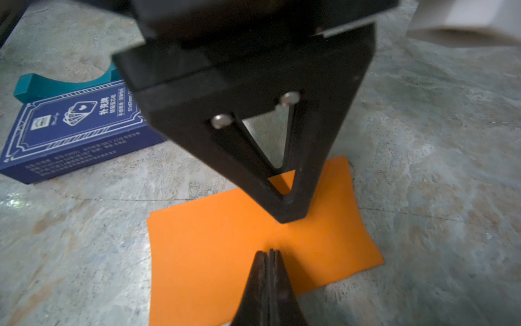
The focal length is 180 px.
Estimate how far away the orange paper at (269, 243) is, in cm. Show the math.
Actual span ≈ 11.8 cm
Opposite edges: (152, 278), (359, 217)
Apparent span = sqrt((359 - 152)^2 + (278 - 217)^2) = 216 px
Depth = focal length * actual span / apparent span = 180 * 11.8 / 216 = 9.8 cm
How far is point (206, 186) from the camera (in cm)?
12.3
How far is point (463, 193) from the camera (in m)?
0.116
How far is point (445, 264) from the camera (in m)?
0.096
